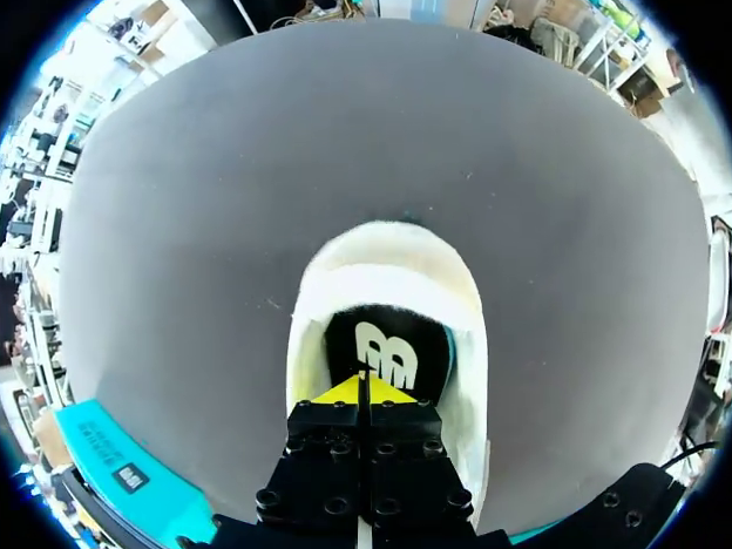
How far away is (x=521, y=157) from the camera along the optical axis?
6.51 inches

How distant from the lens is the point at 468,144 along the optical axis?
0.558 ft

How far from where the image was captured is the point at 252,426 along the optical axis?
181 mm

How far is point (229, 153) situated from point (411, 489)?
26.6 cm

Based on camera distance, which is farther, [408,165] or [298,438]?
[408,165]

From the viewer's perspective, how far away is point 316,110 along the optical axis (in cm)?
18.3

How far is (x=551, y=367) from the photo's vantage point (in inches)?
6.20

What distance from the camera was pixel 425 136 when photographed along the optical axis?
174 millimetres

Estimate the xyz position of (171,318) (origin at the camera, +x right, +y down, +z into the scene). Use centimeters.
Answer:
(-19.7, 4.3, 19.3)

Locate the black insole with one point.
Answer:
(390, 345)

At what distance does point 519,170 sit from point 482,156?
0.03 metres

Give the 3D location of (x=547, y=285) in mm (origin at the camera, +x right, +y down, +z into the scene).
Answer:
(146, 8, 161)

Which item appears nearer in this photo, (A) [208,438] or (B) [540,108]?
(B) [540,108]

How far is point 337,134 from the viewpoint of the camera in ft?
0.59

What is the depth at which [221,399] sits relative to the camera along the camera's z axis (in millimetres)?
185

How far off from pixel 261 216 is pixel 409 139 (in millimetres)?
134

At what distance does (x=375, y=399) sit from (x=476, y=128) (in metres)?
0.21

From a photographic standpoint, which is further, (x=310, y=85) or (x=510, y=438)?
(x=310, y=85)
